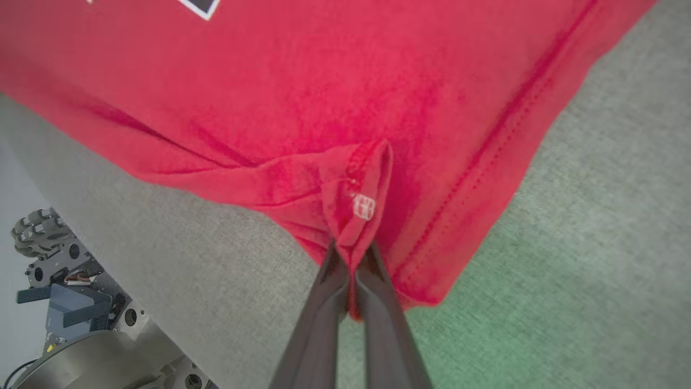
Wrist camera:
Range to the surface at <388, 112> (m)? 0.093 m
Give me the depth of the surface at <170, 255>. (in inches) 5.3 in
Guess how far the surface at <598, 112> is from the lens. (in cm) 8.2 cm
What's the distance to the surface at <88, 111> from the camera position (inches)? 5.1 in
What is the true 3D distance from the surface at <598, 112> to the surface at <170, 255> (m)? 0.190 m
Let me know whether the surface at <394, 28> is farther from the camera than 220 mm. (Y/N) N
